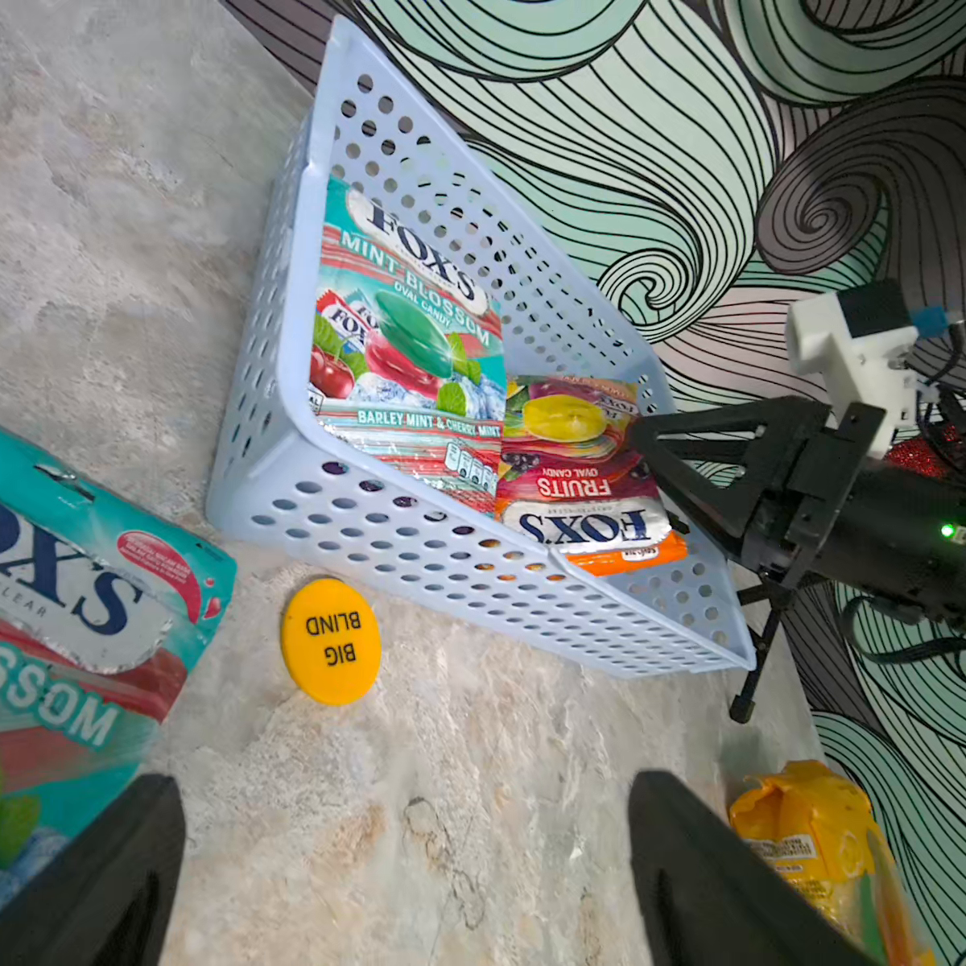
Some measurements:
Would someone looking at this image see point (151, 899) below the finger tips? Yes
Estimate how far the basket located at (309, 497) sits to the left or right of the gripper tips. Left by 3.3 centimeters
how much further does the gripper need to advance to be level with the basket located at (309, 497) 10.3 centimeters
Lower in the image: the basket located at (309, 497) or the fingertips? The fingertips
